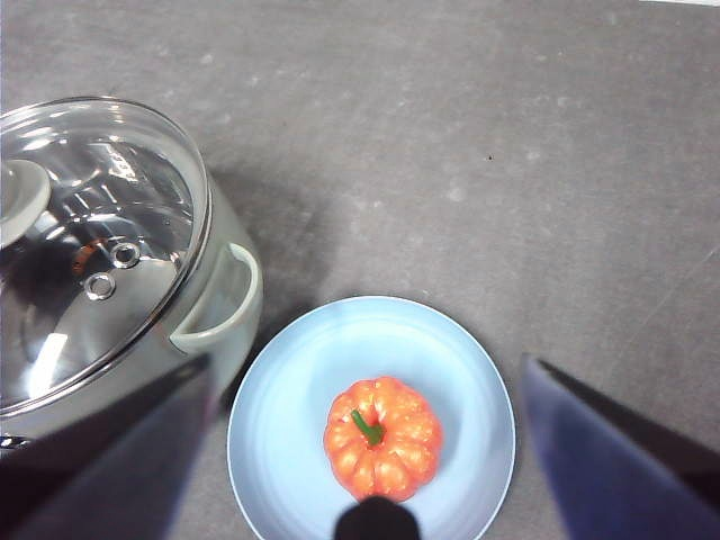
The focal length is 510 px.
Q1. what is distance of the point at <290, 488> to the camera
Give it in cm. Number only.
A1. 35.8

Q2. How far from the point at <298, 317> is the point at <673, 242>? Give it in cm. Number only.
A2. 32.1

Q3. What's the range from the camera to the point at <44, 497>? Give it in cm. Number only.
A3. 6.9

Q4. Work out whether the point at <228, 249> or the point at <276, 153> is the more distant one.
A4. point at <276, 153>

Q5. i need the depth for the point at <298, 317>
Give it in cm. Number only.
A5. 42.7

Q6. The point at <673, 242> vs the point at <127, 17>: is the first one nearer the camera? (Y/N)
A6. Y

